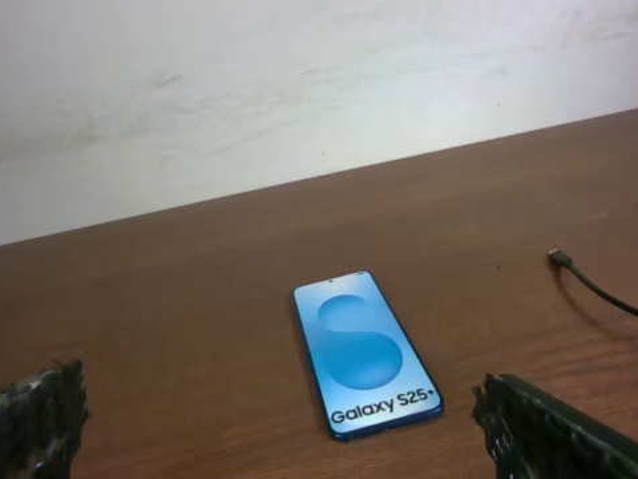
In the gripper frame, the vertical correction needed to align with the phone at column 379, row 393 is 14.4 cm down.
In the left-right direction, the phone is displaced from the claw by 5.9 cm to the right.
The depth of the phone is 28.5 cm.
